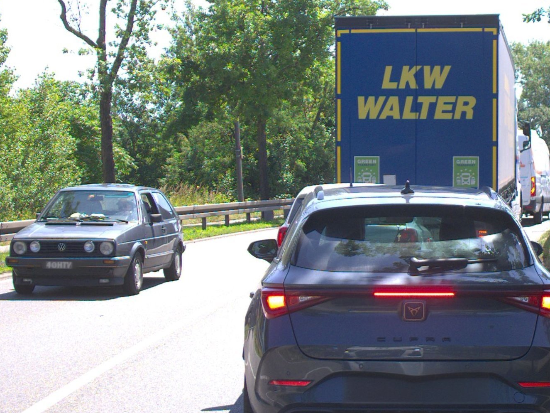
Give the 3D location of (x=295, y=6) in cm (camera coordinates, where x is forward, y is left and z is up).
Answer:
(4232, -61, 591)

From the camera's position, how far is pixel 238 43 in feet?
135

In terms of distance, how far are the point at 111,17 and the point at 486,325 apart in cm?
2630

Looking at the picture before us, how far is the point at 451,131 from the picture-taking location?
2210 cm

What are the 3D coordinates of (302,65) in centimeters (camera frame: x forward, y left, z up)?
(4385, -86, 433)

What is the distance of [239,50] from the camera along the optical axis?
41.1m

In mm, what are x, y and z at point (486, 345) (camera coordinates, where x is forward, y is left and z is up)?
(6668, -991, -649)

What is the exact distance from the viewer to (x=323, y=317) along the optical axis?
6.74 m

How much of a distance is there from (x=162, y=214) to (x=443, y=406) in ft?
43.4

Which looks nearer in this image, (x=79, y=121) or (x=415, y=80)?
(x=415, y=80)

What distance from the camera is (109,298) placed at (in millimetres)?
17872

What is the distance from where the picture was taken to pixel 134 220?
63.6ft

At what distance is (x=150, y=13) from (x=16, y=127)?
14.1 ft

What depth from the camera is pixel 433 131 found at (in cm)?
2214

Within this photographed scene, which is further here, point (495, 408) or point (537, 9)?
point (537, 9)

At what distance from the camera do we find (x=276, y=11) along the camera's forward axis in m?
44.3

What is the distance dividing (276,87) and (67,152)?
6542mm

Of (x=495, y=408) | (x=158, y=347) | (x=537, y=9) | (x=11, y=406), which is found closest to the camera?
(x=495, y=408)

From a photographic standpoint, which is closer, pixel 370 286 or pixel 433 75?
pixel 370 286

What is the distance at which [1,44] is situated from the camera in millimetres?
34419

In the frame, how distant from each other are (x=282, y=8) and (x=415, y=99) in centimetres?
2242

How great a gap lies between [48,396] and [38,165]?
30.9m

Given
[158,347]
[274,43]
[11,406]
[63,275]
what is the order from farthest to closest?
[274,43]
[63,275]
[158,347]
[11,406]
